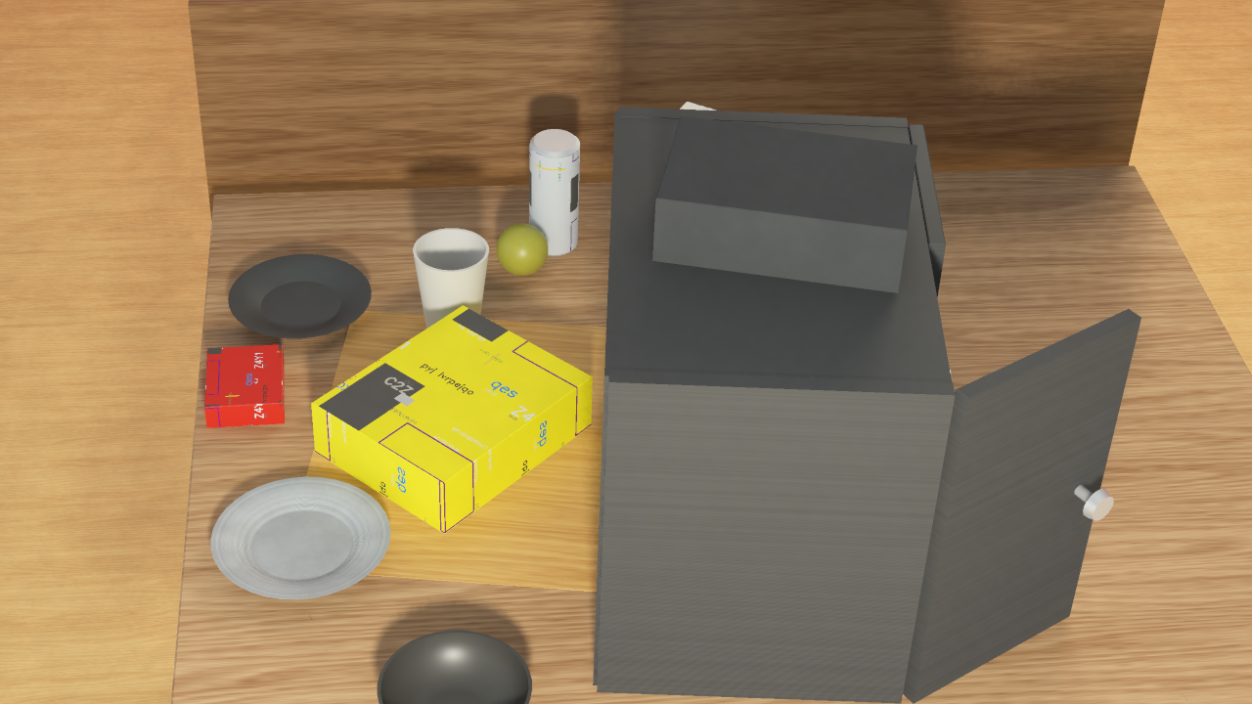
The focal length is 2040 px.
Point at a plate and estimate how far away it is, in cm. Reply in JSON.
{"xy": [300, 538], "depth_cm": 184.1}
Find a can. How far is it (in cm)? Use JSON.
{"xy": [555, 189], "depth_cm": 214.8}
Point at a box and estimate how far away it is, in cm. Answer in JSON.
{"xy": [785, 203], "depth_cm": 159.1}
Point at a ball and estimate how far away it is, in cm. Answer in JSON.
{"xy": [522, 249], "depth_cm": 213.9}
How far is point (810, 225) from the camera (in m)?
1.58
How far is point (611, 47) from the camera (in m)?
2.27
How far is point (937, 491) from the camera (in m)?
1.57
